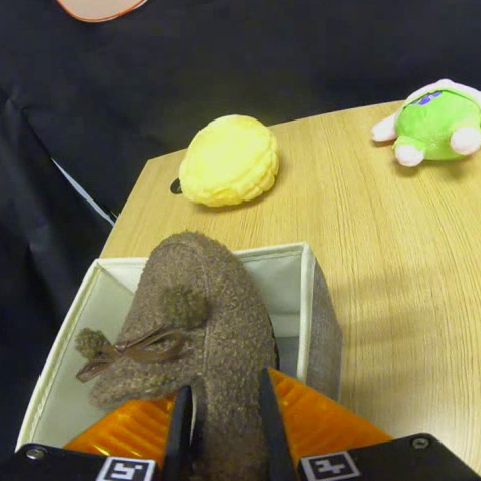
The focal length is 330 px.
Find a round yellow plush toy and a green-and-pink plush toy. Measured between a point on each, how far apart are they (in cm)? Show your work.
Round yellow plush toy: at (233, 155), depth ~ 45.8 cm
Green-and-pink plush toy: at (435, 123), depth ~ 33.0 cm
Difference in the image plane ~ 25.3 cm
Depth difference = 45.8 - 33.0 = 12.8 cm
Straight-line distance = sqrt(difference in the image plane**2 + depth difference**2) = sqrt(25.3**2 + 12.8**2) = 28.4 cm
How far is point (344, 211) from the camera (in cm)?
42.3
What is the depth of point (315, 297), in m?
0.19
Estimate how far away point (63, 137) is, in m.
0.84
